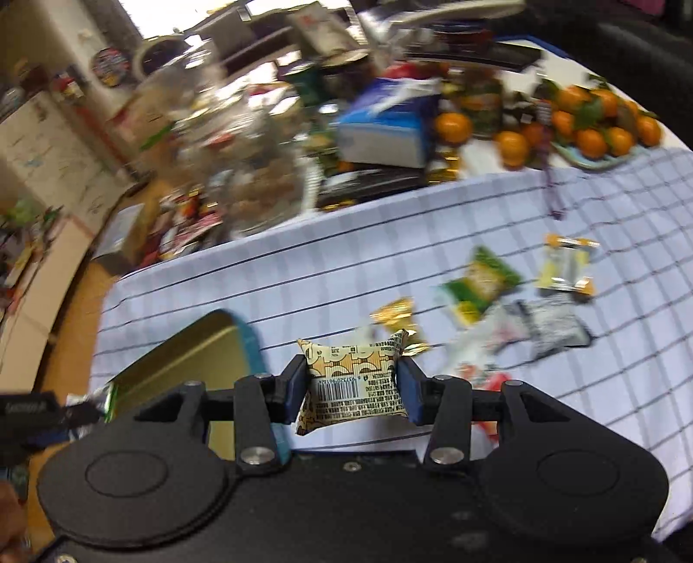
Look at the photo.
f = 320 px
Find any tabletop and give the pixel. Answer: (346, 269)
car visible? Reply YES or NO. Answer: NO
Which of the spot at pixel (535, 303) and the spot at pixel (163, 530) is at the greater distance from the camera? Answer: spot at pixel (535, 303)
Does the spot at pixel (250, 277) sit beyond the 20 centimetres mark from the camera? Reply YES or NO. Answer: YES
